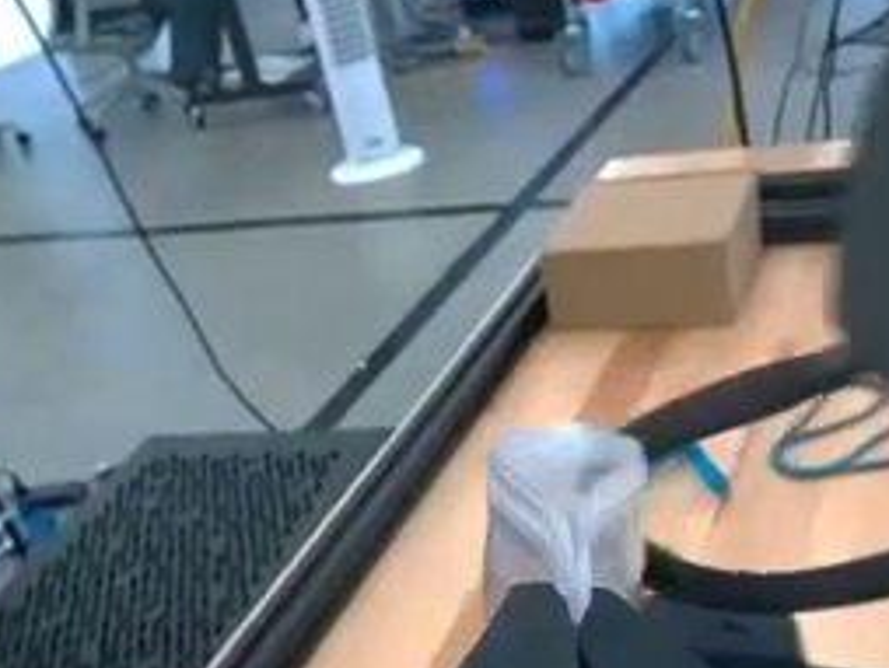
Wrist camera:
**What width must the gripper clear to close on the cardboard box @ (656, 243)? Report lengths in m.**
Roughly 0.118 m

